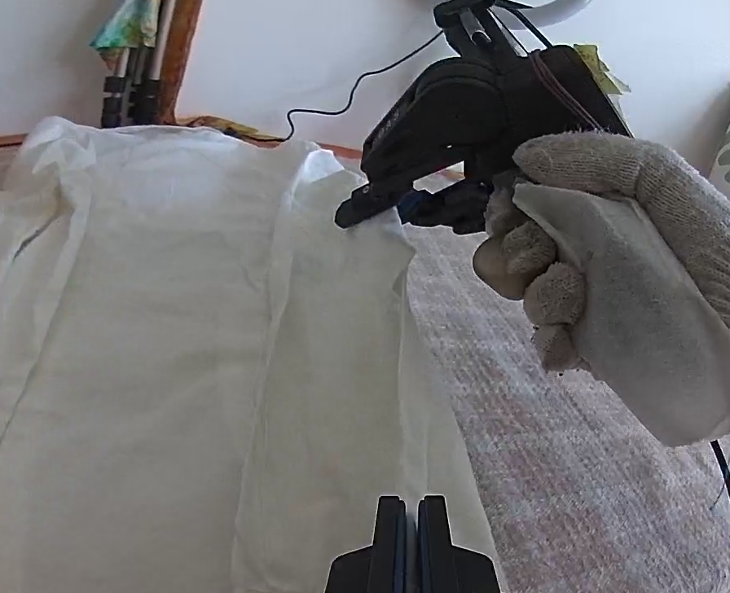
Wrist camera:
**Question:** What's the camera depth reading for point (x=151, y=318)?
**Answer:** about 24 centimeters

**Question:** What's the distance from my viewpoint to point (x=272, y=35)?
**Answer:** about 56 centimeters

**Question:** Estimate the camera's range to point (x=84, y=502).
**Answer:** about 14 centimeters

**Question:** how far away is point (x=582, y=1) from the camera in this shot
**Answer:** about 50 centimeters

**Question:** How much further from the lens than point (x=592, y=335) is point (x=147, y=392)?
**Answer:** about 3 centimeters

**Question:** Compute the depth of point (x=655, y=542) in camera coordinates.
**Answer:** about 19 centimeters

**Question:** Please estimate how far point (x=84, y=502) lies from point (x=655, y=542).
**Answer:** about 24 centimeters

